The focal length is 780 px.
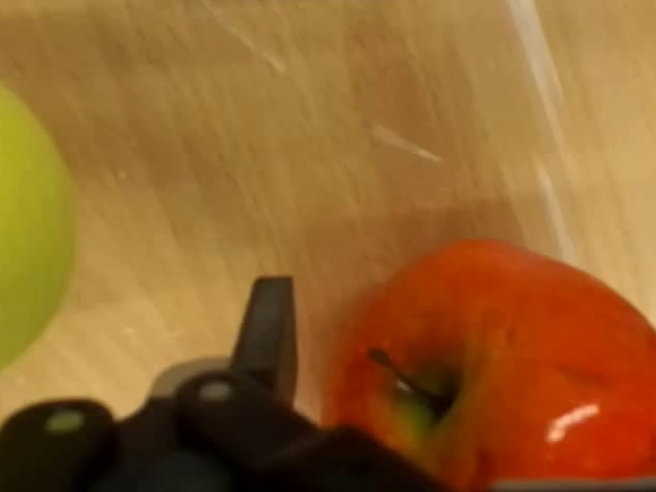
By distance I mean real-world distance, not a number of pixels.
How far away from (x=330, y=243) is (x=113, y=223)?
5.2 cm

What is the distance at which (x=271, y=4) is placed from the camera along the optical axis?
0.604 ft

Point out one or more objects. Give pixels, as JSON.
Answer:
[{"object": "apple", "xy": [530, 354]}]

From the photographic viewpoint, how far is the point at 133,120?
0.605 ft

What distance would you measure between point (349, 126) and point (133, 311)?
69 millimetres

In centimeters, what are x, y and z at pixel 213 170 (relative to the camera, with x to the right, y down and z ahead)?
(-2.7, -1.8, 18.9)

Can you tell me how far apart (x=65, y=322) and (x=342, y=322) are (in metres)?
0.068

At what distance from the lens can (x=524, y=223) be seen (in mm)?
214

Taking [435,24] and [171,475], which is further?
[435,24]

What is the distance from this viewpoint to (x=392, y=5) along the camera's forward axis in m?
0.190

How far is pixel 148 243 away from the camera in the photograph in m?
0.189

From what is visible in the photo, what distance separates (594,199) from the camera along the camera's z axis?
0.712 feet

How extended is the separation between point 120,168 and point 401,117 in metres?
0.069

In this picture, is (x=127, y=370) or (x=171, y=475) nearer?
(x=171, y=475)

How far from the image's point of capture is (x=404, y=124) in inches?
7.73

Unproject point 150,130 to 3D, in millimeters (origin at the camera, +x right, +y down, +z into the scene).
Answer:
(-41, -26, 185)

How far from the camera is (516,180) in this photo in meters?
0.210
